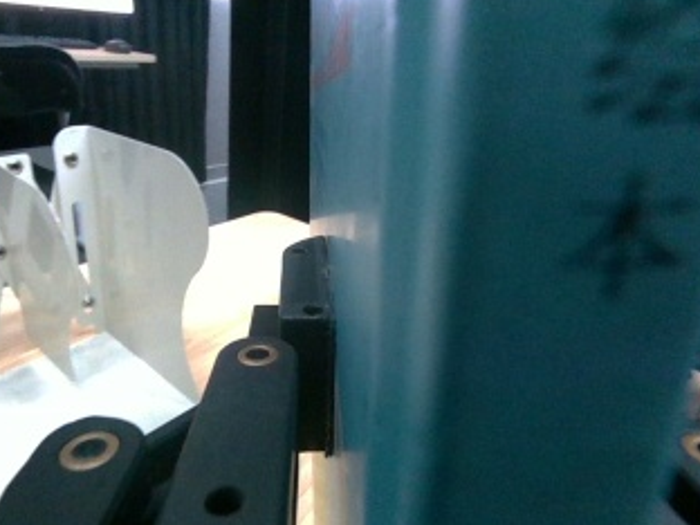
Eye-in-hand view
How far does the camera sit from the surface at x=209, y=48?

approx. 214.5 centimetres

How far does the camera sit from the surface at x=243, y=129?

approx. 143.4 centimetres

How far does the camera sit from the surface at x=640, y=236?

approx. 4.2 centimetres

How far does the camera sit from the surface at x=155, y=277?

approx. 31.9 centimetres

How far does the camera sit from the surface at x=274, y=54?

approx. 134.0 centimetres

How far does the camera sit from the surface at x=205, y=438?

approx. 6.2 centimetres

